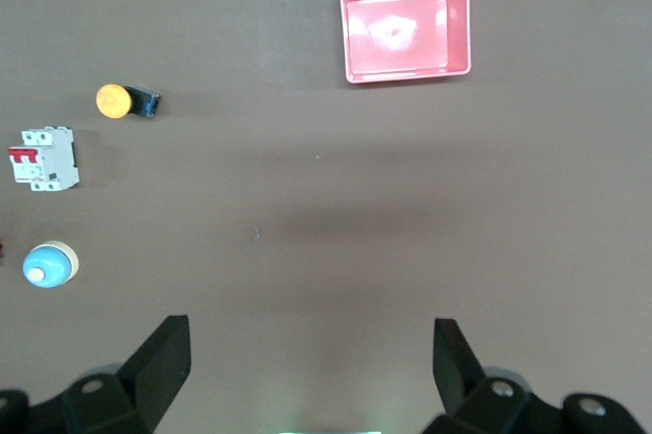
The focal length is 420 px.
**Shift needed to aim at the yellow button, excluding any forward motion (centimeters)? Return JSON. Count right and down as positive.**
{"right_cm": -24.6, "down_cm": -11.0}

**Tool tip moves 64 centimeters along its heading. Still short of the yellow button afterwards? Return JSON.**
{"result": false}

